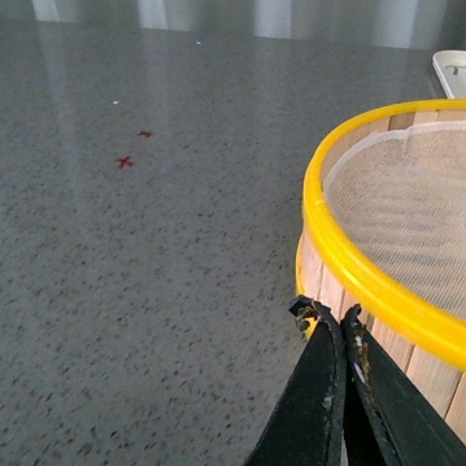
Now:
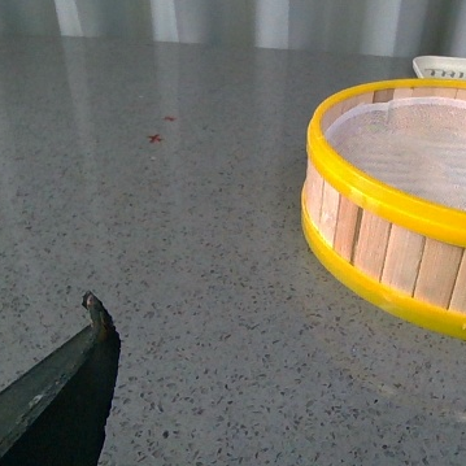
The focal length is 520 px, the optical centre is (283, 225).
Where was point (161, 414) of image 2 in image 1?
out of view
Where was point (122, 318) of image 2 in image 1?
[49, 456]
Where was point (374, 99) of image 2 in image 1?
[390, 125]
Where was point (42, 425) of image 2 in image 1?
on the gripper
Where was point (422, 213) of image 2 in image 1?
[460, 342]
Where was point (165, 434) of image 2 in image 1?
out of view
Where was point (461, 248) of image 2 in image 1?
out of view
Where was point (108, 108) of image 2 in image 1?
[76, 118]
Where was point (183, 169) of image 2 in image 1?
[155, 207]
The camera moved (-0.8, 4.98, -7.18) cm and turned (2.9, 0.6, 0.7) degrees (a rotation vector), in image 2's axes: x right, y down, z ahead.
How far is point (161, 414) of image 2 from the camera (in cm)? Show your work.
Same point in image 1: out of view, so can't triangulate
Estimated depth ≈ 20.8 cm
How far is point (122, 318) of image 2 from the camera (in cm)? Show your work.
Same point in image 1: (49, 456)
Lens distortion: small
Corrected for the turn = (49, 456) rotated by (-2.9, -0.6, -0.7) degrees = (40, 492)
Parallax in y = 492 - 318 = 174 px
Pixels from centre = 492 - 225 = 267 px
Depth = (focal length * move down - pixels from centre * move ahead) / parallax = (520 * 4.98 - 267 * (-7.18)) / 174 = (2589.6 - (-1917.06)) / 174 = 4506.66 / 174 = 25.9 cm
